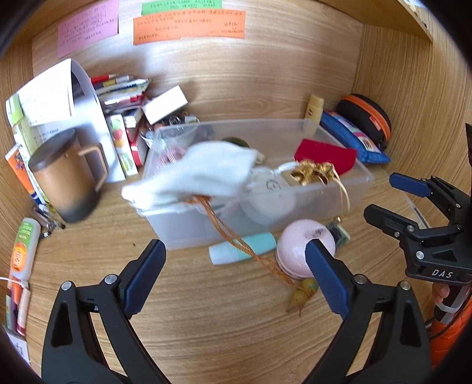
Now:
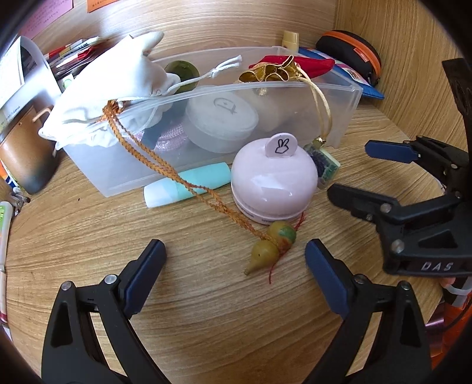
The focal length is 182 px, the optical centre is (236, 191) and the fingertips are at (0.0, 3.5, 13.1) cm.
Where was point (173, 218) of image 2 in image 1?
[232, 273]
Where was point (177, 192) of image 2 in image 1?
[238, 254]
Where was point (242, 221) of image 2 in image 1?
[285, 277]
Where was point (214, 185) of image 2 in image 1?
[263, 250]
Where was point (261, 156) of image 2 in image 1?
[299, 234]
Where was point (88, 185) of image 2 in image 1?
[143, 232]
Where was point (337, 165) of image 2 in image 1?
[347, 237]
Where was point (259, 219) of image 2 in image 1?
[295, 276]
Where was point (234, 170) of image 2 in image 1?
[280, 243]
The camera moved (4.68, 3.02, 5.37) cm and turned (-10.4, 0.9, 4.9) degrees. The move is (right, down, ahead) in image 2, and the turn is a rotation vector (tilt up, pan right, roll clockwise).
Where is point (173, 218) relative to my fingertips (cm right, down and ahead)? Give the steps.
Same point in image 1: (232, 273)
Lens distortion: small
With the camera's turn undone = (232, 273) rotated by (10.4, -0.9, -4.9) degrees = (235, 236)
Disparity in x = 235 - 173 = 62 px
Pixels from centre = 235 - 236 = -1 px
Depth = (focal length * move right - pixels from centre * move ahead) / disparity = (182 * 4.68 - (-1) * 5.37) / 62 = (851.76 - (-5.37)) / 62 = 857.13 / 62 = 13.8 cm
Right of the camera ~ -5.0 cm
Down from the camera ~ 2.2 cm
From the fingertips = (right, down, depth) - fingertips = (-5.0, 2.2, 13.8) - (0.0, 3.5, 13.1) = (-5.0, -1.3, 0.7) cm
Between the fingers? maybe
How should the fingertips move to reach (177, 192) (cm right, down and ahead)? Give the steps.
Same point in image 1: (238, 254)
Lens distortion: small
With the camera's turn undone = (238, 254) rotated by (10.4, -0.9, -4.9) degrees = (239, 219)
Disparity in x = 239 - 177 = 62 px
Pixels from centre = 239 - 236 = 3 px
Depth = (focal length * move right - pixels from centre * move ahead) / disparity = (182 * 4.68 - 3 * 5.37) / 62 = (851.76 - 16.11) / 62 = 835.65 / 62 = 13.5 cm
Right of the camera = (x - centre x) * depth / focal length = (177 - 236) * 13.5 / 182 = -4.4 cm
Down from the camera = (y - centre y) * depth / focal length = (192 - 191) * 13.5 / 182 = 0.1 cm
From the fingertips = (right, down, depth) - fingertips = (-4.4, 0.1, 13.5) - (0.0, 3.5, 13.1) = (-4.4, -3.4, 0.4) cm
Between the fingers? no
